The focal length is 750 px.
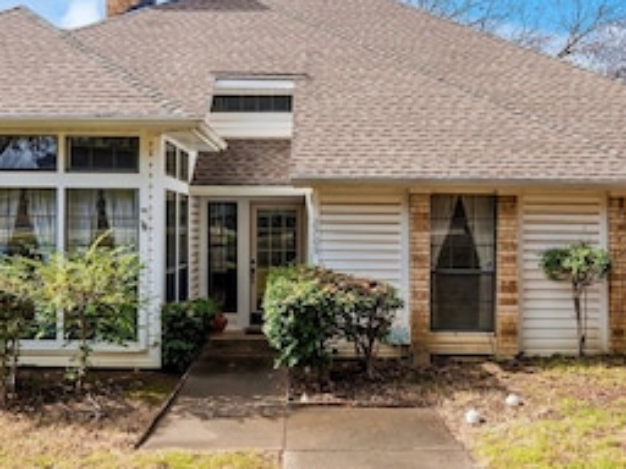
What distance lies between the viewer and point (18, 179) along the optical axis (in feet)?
30.3

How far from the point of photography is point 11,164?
9.27 meters

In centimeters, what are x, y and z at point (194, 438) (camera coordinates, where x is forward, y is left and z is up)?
(698, 111, -188)

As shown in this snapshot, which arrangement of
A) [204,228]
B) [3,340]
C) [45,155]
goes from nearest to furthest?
[3,340], [45,155], [204,228]

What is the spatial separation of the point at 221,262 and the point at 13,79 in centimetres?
458

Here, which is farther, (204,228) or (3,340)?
(204,228)

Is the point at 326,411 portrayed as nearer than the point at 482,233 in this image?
Yes

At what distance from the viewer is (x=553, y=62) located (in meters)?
14.3

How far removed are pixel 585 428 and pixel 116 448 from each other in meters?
4.36

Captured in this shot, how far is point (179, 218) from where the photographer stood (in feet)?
35.6

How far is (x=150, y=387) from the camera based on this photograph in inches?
348

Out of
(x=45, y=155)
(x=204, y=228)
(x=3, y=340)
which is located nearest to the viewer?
(x=3, y=340)

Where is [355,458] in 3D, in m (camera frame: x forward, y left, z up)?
(6.53, -0.35, -1.90)

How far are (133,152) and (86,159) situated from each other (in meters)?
0.60

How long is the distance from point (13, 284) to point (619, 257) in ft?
25.9

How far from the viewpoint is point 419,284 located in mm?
10343

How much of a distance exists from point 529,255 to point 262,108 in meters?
5.34

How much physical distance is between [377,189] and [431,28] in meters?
6.50

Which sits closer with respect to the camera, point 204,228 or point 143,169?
point 143,169

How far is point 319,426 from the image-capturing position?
7496 mm

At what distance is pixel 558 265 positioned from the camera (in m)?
10.4

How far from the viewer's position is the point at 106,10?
16.6 m

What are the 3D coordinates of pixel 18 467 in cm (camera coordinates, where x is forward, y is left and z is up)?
(605, 239, -188)
